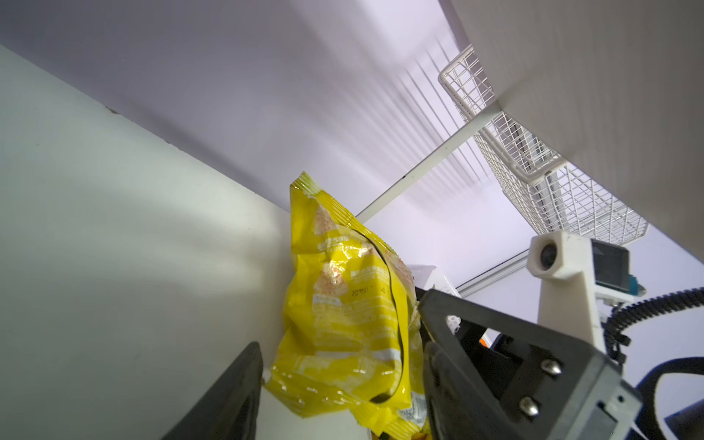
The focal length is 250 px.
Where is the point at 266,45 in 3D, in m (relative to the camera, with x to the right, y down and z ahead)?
(-0.071, -0.143, 0.221)

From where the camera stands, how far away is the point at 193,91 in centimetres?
23.2

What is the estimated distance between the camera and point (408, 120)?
0.316m

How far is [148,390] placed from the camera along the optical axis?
0.086 meters

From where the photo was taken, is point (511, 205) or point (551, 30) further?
point (511, 205)

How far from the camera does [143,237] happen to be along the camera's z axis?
11.2 cm

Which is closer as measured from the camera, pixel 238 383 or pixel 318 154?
pixel 238 383

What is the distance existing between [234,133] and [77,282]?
21.3 cm

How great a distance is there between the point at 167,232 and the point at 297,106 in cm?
19.2

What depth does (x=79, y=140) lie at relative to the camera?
0.373 ft

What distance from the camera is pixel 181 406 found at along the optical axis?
9.0cm

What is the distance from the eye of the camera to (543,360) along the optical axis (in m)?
0.121

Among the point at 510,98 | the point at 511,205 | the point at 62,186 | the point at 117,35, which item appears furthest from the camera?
the point at 511,205

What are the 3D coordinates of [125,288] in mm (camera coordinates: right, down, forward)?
(-86, 26, 97)

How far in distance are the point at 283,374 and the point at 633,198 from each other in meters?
0.158

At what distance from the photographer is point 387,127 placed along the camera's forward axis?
1.035 ft

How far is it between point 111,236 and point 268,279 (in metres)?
0.075
